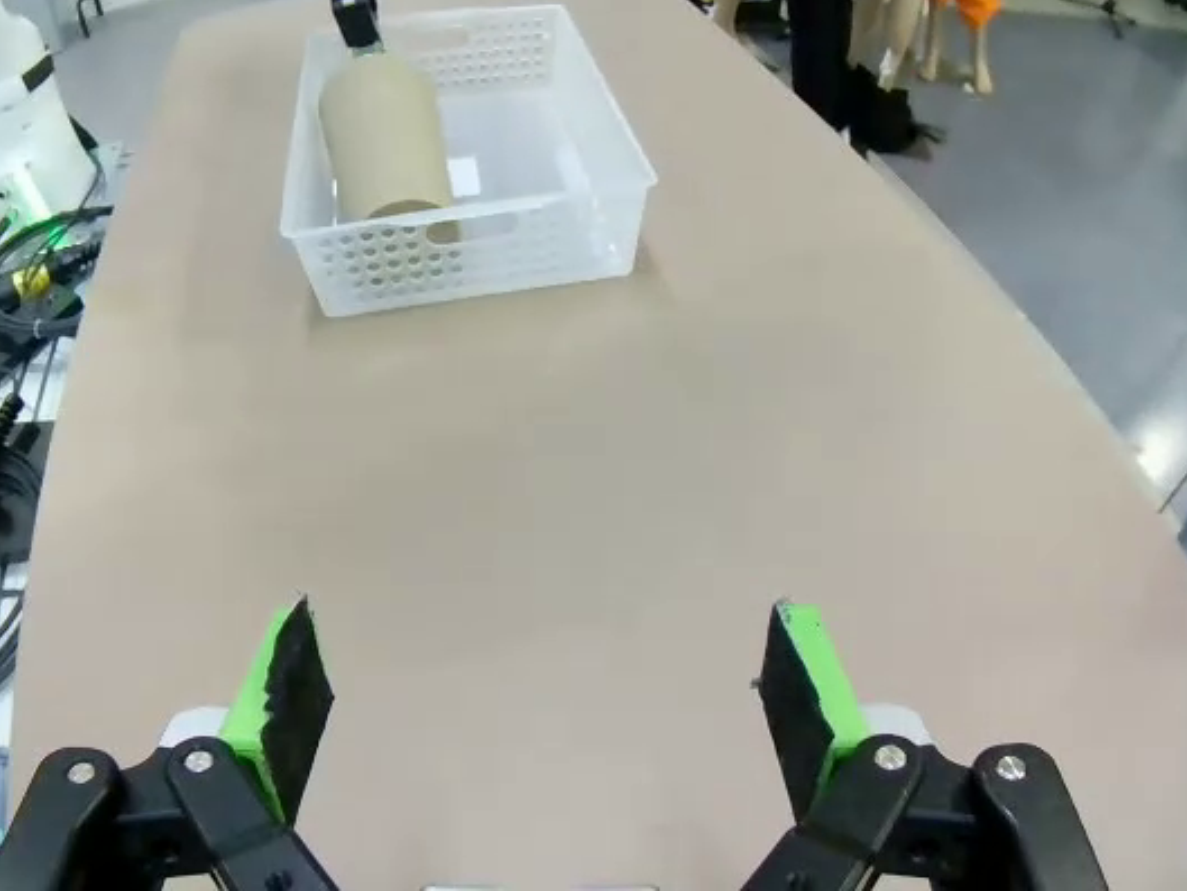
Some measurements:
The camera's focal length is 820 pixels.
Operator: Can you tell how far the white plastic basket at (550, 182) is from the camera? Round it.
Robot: 57 centimetres
